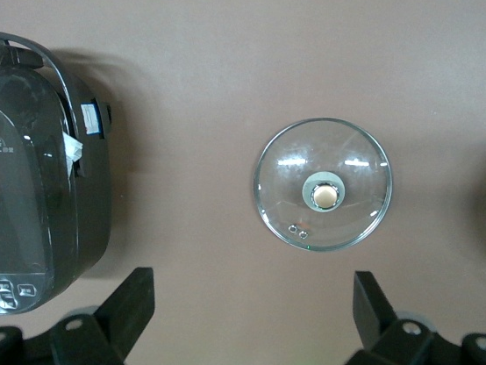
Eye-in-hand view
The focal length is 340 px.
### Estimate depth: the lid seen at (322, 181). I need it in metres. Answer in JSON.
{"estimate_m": 0.553}

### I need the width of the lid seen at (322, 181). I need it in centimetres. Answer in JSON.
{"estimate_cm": 24.0}

